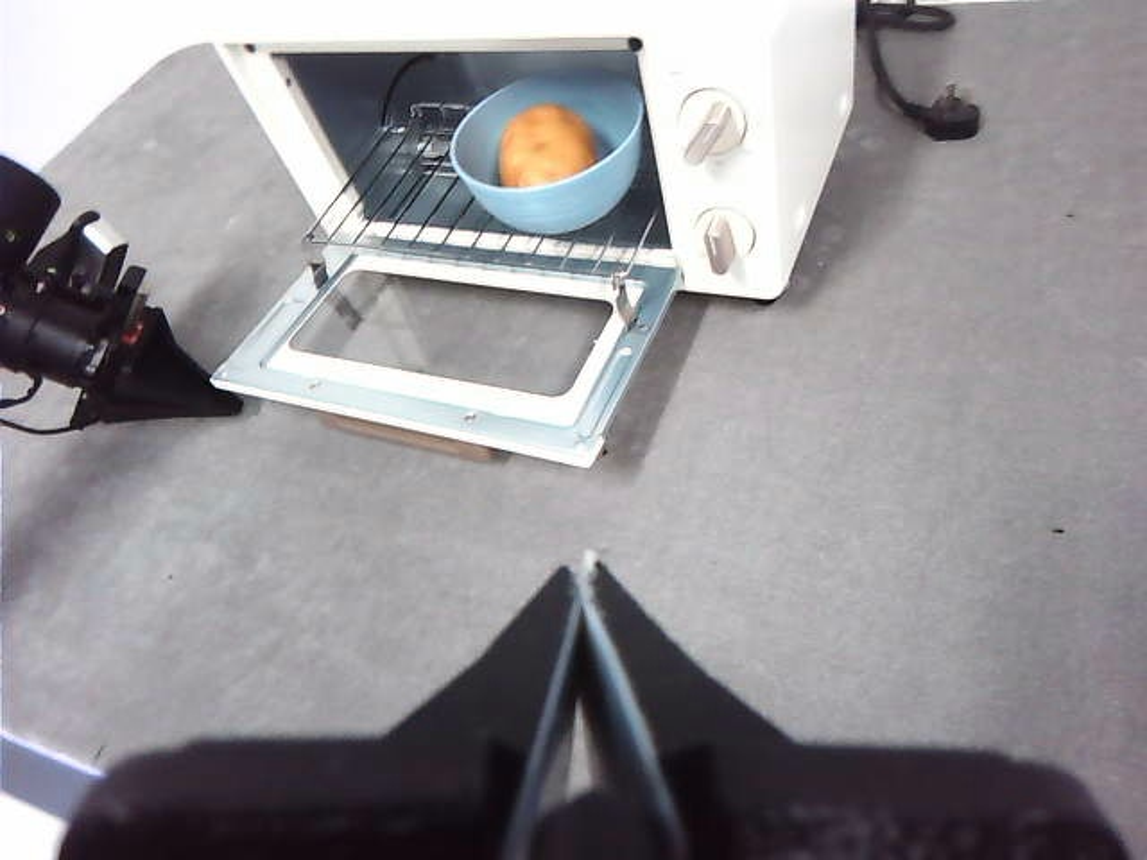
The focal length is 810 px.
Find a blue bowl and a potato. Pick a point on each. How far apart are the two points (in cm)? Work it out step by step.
Blue bowl: pixel (560, 206), depth ≈ 47.4 cm
Potato: pixel (547, 147), depth ≈ 47.2 cm
Offset in the image plane ≈ 3.4 cm
Depth offset = 47.4 - 47.2 = 0.2 cm
Straight-line distance = sqrt(offset in the image plane^2 + depth offset^2) = sqrt(3.4^2 + 0.2^2) = 3.4 cm
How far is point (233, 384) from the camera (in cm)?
55.5
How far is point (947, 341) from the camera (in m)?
0.498
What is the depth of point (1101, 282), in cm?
49.9
